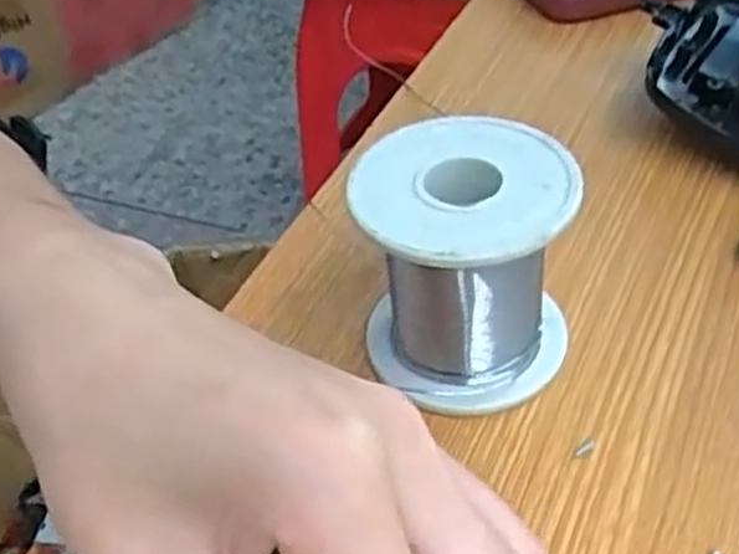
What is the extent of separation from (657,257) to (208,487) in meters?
0.205

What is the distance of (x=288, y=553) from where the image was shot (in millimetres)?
152

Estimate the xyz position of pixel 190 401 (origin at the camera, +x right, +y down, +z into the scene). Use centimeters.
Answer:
(-3.1, 2.2, 16.2)

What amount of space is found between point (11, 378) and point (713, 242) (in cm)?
23.6

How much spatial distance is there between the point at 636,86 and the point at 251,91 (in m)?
1.529

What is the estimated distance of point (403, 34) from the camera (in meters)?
1.113

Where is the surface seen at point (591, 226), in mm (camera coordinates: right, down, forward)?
(83, -18, 333)

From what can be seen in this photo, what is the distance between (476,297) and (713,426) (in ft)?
0.269

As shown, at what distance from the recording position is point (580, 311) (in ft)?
0.976

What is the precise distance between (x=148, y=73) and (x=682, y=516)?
183.1 cm

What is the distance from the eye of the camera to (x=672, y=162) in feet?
1.174

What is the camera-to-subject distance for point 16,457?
2.386 ft

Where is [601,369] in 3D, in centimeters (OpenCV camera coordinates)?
(7.3, 2.9, 27.7)

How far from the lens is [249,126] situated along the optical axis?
180.4 cm

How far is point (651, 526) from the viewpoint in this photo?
234 mm

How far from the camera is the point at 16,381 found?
0.186 m

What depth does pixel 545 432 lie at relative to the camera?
26.2cm

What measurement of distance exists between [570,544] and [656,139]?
0.654 ft
